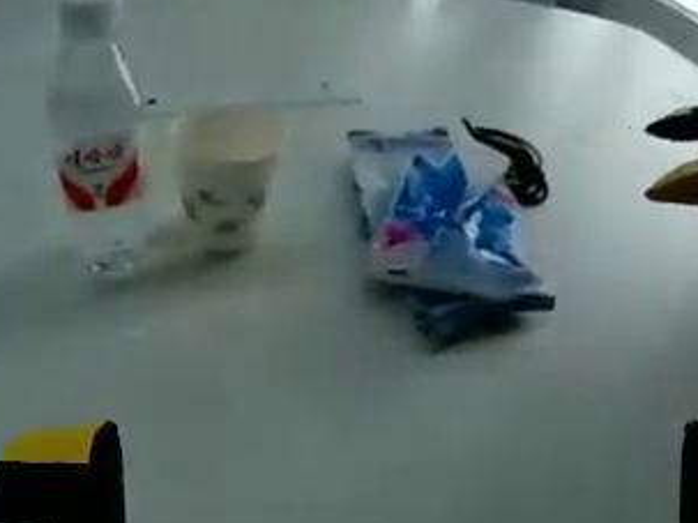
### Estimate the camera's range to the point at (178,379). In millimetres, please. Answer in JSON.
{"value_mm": 272}

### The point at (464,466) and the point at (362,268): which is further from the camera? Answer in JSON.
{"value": "point at (362,268)"}

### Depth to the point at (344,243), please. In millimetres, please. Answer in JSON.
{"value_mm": 362}

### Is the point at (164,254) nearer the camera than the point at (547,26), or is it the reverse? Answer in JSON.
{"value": "point at (164,254)"}

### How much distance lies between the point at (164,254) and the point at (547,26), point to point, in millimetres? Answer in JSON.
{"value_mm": 842}

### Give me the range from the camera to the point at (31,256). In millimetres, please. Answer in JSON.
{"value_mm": 311}

